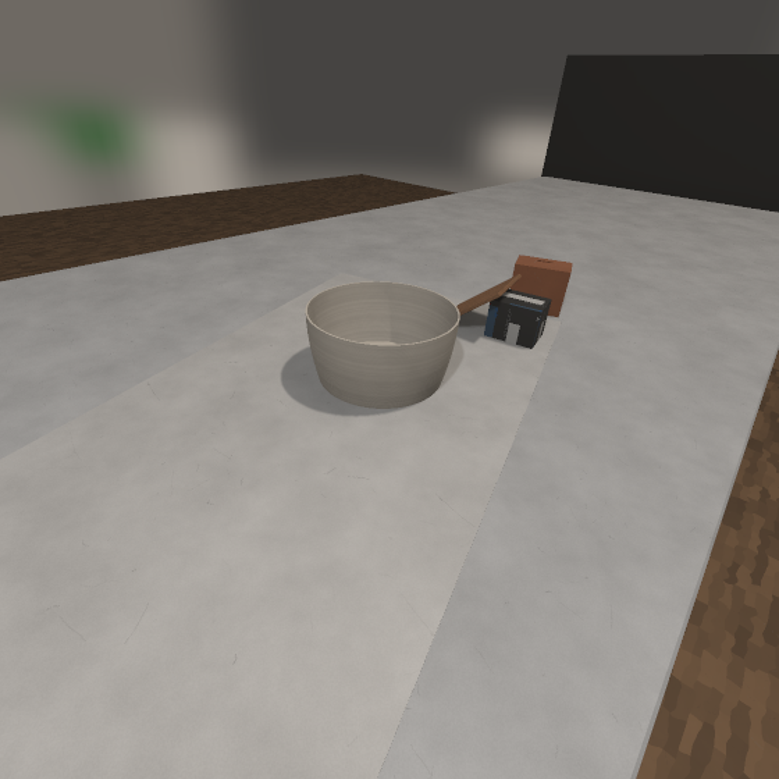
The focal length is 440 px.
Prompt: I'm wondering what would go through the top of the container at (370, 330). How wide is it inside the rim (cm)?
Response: 12.7 cm

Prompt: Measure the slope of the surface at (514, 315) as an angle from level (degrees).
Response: 90 degrees

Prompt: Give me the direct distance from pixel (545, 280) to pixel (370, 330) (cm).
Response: 22.3 cm

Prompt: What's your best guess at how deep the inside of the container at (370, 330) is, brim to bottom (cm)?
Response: 6.0 cm

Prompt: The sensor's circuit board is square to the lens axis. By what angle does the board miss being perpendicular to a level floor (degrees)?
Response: 34 degrees

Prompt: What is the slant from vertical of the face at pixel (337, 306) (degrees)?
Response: 5 degrees

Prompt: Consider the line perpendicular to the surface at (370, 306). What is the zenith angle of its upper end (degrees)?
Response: 84 degrees

